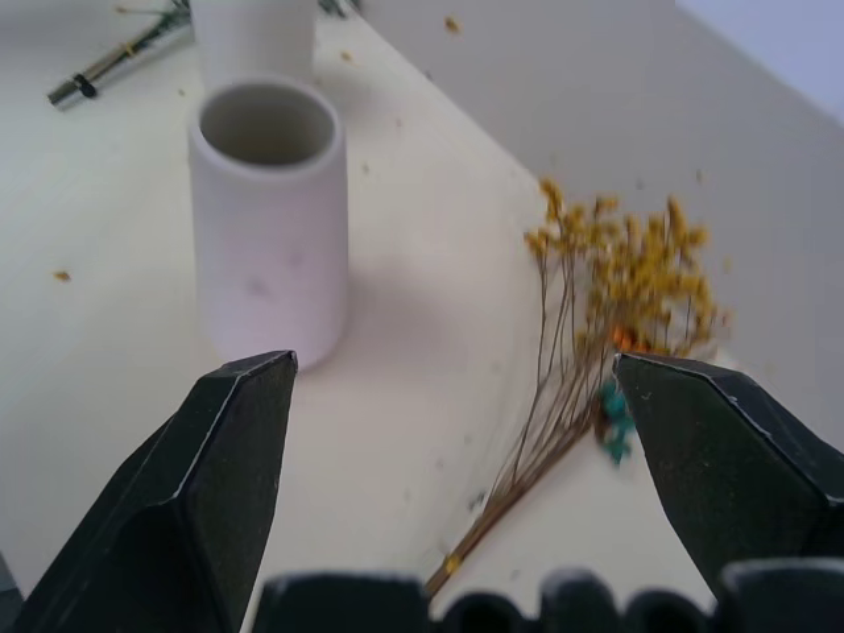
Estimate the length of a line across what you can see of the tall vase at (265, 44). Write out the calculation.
Physical size ≈ 7.4 cm
Endpoints: (198, 44), (313, 44)
Size in pixels = 313 − 198 = 115 px
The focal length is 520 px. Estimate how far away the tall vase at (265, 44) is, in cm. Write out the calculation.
Depth = focal length × physical size ÷ size in pixels = 520 × 7.4 ÷ 115 = 33.5 cm
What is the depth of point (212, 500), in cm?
6.4
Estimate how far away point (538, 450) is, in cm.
30.1
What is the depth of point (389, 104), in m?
0.430
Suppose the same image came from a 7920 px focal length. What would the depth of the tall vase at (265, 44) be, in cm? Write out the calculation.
Depth = focal length × physical size ÷ size in pixels = 7920 × 7.4 ÷ 115 = 509.6 cm
